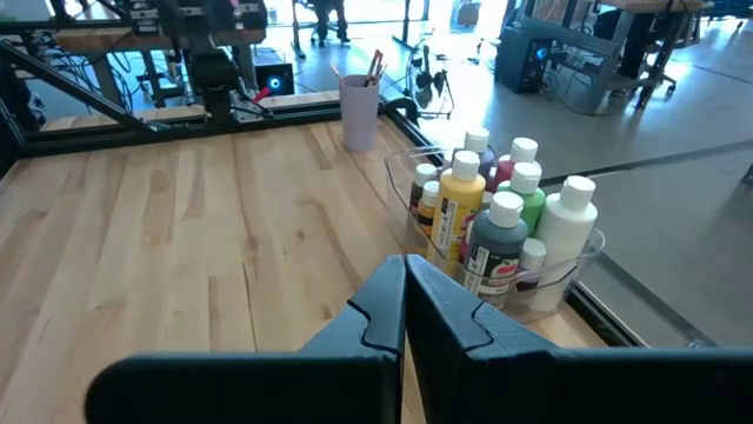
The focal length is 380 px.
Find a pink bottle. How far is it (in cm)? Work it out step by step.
Position in the image: (524, 148)
Edges: (497, 168), (537, 146)
Apparent size = √((537 − 497)² + (168 − 146)²) = 46 px
Actual size ≈ 4.9 cm
Distance = focal length × actual size ÷ apparent size = 380 × 4.9 ÷ 46 = 40.5 cm
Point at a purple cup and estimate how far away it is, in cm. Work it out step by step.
Position in the image: (359, 98)
Edges: (358, 75), (358, 151)
Apparent size = 151 − 75 = 76 px
Actual size ≈ 14.1 cm
Distance = focal length × actual size ÷ apparent size = 380 × 14.1 ÷ 76 = 70.5 cm
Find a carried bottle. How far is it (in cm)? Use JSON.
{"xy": [521, 184], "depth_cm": 37.6}
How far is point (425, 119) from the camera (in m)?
2.909
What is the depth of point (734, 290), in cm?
159.7
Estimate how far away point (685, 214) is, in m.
2.019
